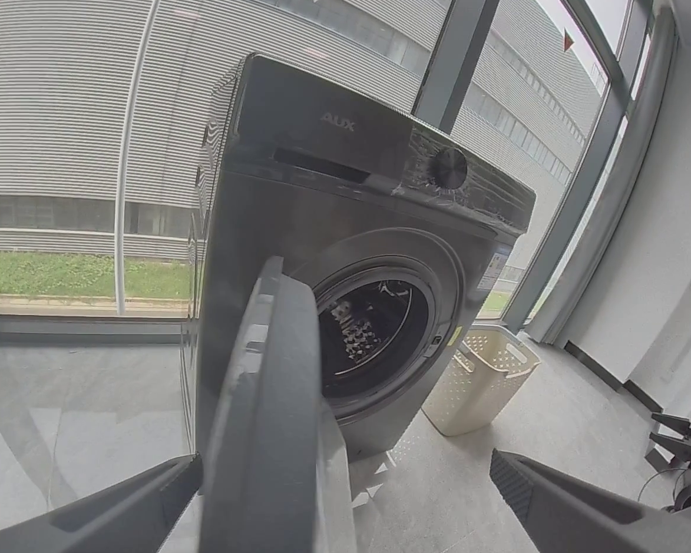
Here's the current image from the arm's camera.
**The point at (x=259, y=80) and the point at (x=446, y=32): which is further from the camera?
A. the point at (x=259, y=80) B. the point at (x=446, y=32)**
B

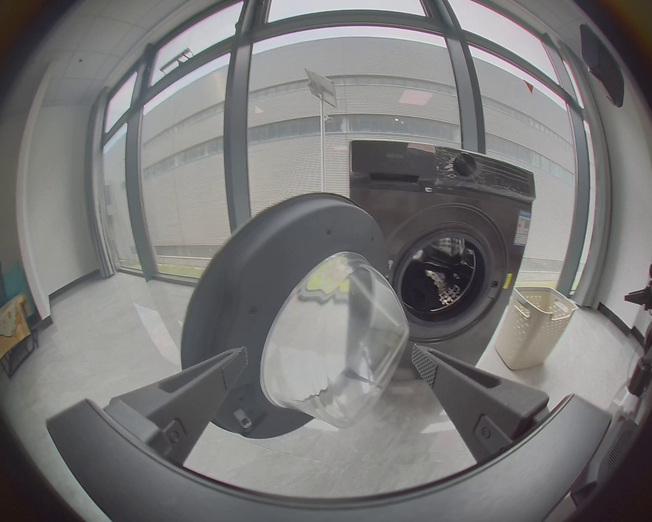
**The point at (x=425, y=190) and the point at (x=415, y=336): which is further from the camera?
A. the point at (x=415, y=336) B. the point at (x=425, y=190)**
A

